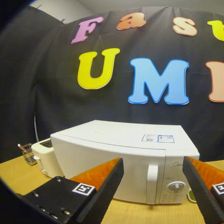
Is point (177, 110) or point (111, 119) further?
point (111, 119)

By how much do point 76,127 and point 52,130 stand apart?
61.4 cm

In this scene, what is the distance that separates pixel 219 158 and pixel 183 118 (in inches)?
14.79

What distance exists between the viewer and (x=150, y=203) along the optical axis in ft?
0.784

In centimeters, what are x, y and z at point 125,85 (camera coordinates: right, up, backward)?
(7.1, 17.8, -70.7)

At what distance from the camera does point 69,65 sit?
85.0 cm

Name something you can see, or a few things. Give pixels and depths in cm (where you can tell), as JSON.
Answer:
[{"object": "white microwave", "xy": [121, 150], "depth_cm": 23.6}, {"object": "wooden table", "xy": [143, 218]}, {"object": "small wire basket", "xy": [27, 154]}, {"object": "round dial", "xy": [176, 186], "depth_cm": 19.8}, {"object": "white toaster", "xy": [44, 156]}]

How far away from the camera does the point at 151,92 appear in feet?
2.125

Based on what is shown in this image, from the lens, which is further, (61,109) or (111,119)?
(61,109)

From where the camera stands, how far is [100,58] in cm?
76.6

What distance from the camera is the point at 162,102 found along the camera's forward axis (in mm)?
632

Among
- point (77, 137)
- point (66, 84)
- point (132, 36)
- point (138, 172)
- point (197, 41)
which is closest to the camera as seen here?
point (138, 172)

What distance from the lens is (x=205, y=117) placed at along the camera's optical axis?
53.0cm

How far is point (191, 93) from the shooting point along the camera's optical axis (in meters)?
0.561

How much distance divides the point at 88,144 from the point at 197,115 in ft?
1.939

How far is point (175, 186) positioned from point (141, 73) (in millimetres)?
650

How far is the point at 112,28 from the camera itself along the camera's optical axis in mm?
752

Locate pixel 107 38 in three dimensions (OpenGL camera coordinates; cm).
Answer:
(-8.4, 60.8, -75.7)
